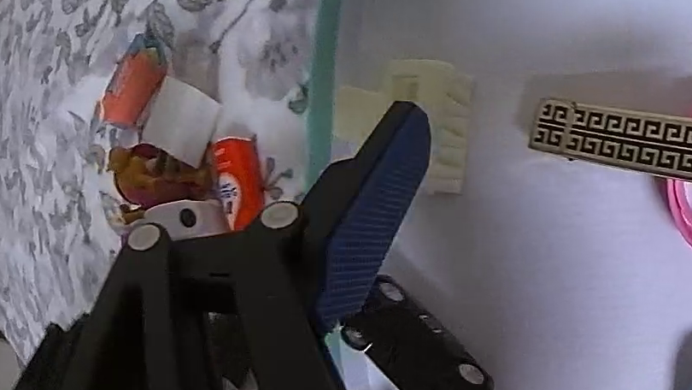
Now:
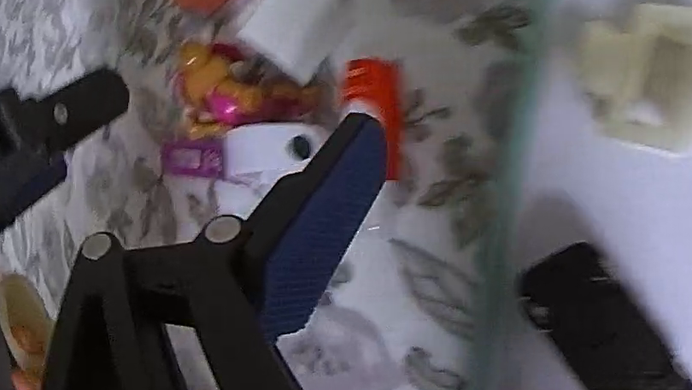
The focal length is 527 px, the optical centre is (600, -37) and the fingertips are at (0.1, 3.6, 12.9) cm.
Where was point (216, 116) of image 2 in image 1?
[142, 205]
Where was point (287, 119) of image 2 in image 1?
[192, 197]
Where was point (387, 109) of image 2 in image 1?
[244, 178]
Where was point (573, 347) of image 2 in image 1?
[382, 362]
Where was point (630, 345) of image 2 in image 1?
[423, 356]
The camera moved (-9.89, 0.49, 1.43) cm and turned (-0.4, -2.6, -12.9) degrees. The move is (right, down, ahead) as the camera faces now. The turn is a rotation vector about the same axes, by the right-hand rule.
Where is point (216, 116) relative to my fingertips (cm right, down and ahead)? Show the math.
In image 1: (142, 205)
Lens distortion: too large to triangulate
Depth by eye ≈ 18.3 cm
Right of the camera ≈ -17.2 cm
Down from the camera ≈ 6.9 cm
From the fingertips = (right, down, depth) − fingertips = (-17.2, 6.9, 18.3) − (0.1, 3.6, 12.9) = (-17.3, 3.3, 5.4) cm
Between the fingers? no
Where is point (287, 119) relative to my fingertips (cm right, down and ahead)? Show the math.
In image 1: (192, 197)
Lens distortion: too large to triangulate
Depth by eye ≈ 20.5 cm
Right of the camera ≈ -14.5 cm
Down from the camera ≈ 7.2 cm
From the fingertips = (right, down, depth) − fingertips = (-14.5, 7.2, 20.5) − (0.1, 3.6, 12.9) = (-14.6, 3.6, 7.6) cm
Between the fingers? no
